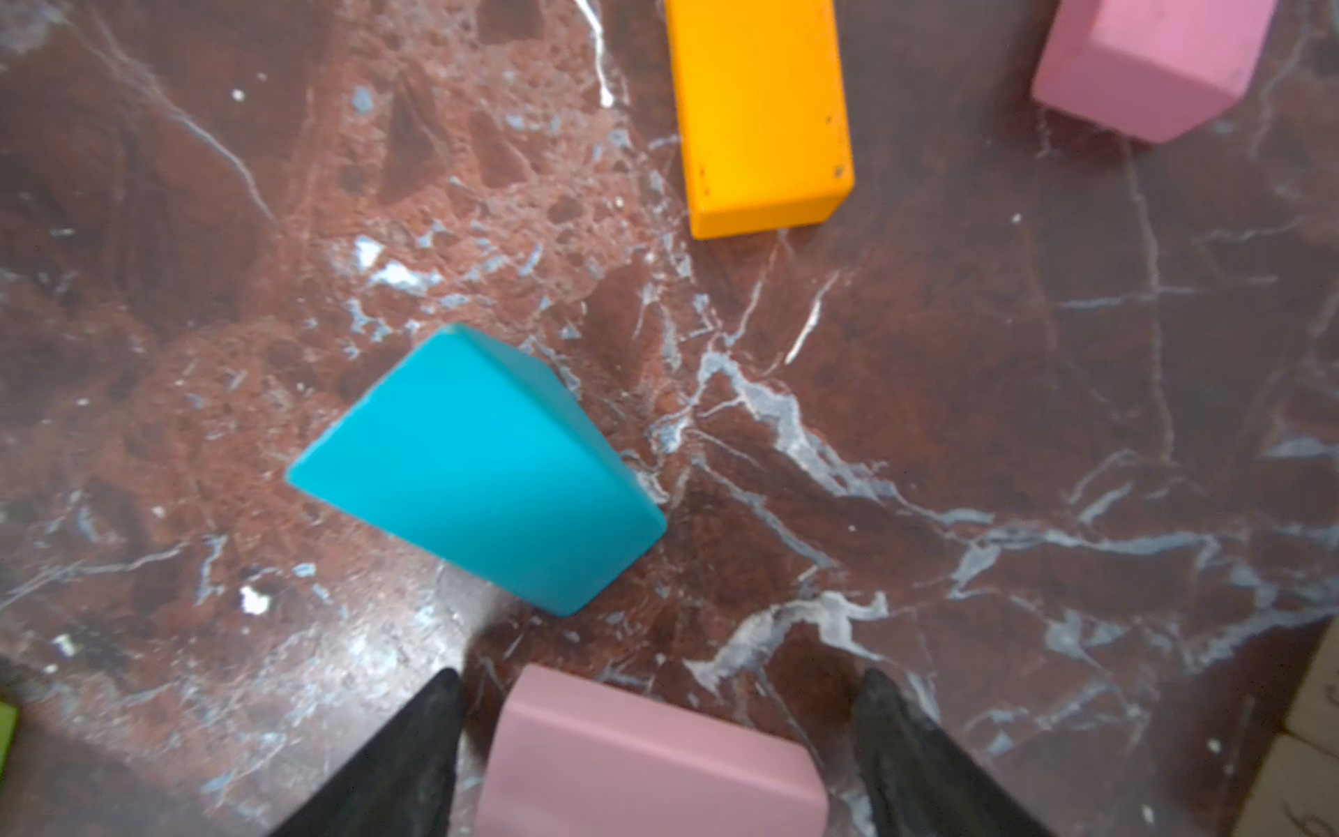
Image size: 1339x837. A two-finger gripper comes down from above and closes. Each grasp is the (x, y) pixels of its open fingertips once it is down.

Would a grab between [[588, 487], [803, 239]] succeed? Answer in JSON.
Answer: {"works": false, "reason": "finger_hits_object"}

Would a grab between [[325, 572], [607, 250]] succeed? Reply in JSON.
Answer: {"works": true}

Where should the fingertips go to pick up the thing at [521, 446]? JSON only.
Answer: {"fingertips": [[432, 591], [642, 391]]}

